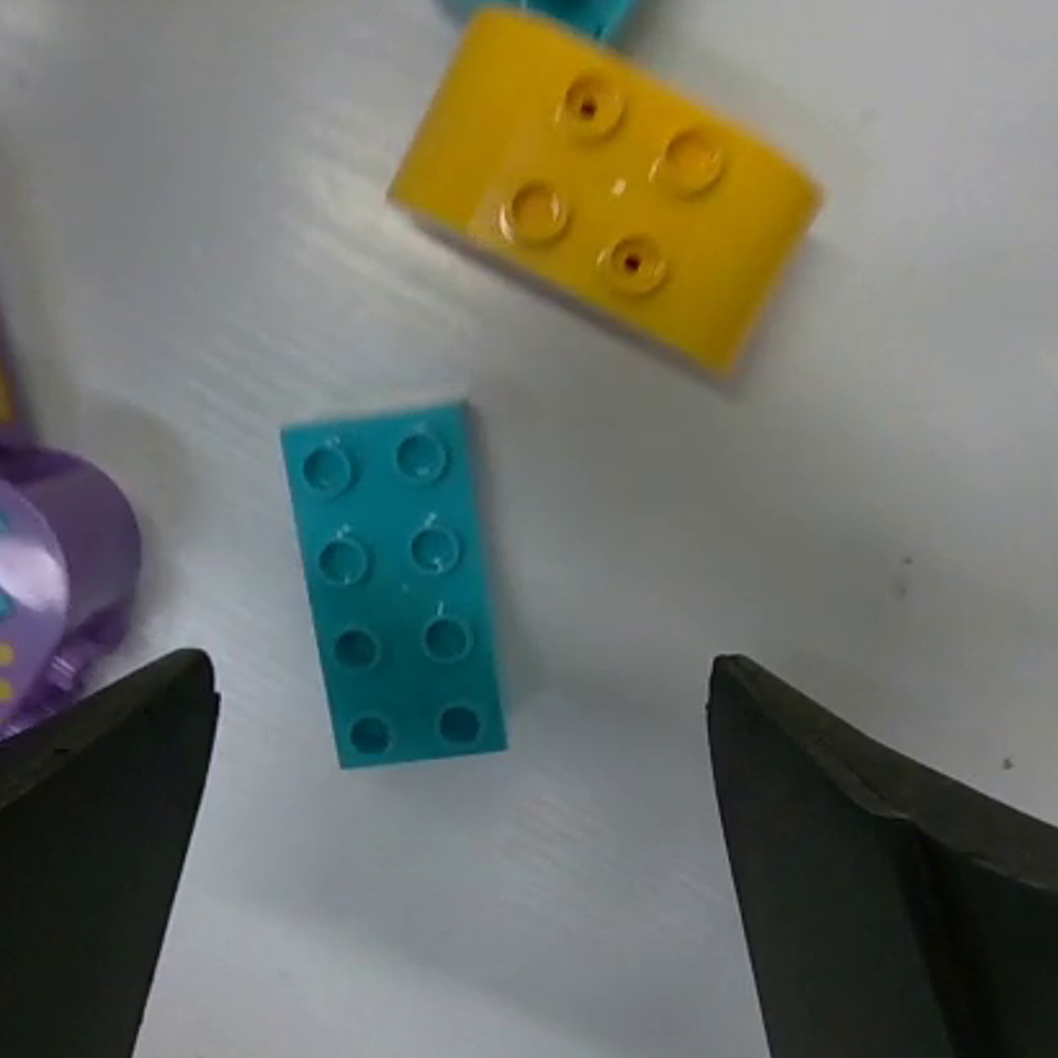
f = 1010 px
est. length of the yellow brick at column 557, row 155 ... 5.8cm
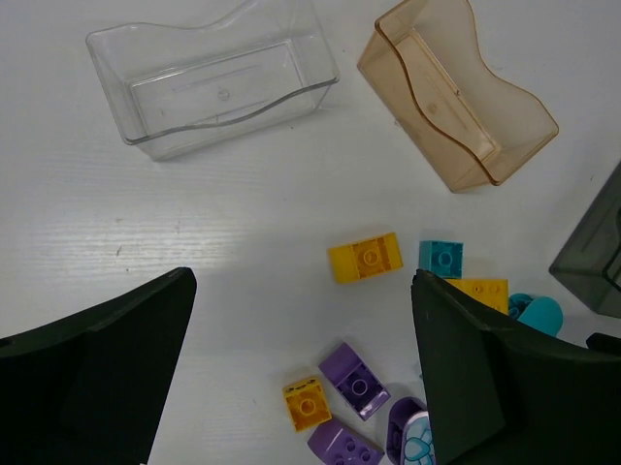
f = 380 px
est. length of the small yellow lego at column 359, row 261 ... 5.9cm
